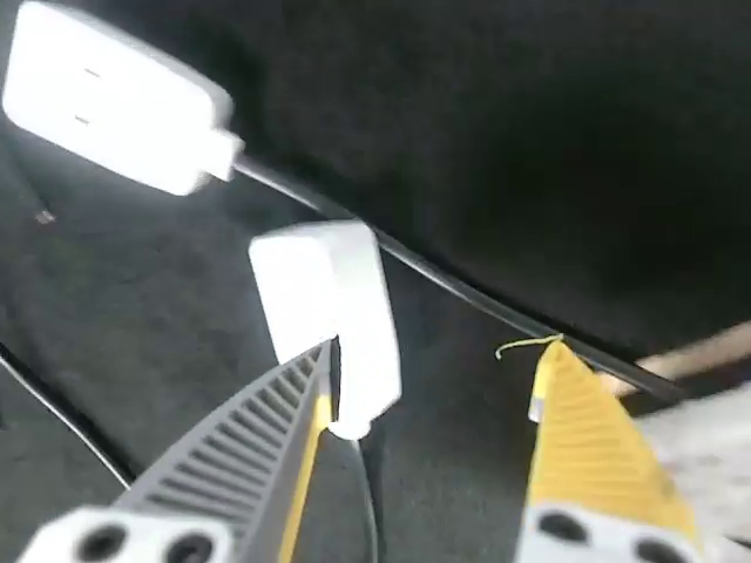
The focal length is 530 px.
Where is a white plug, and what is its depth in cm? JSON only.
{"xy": [89, 88], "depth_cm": 14.8}
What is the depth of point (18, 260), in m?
0.210
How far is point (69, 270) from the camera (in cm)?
20.4
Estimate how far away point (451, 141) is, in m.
0.148
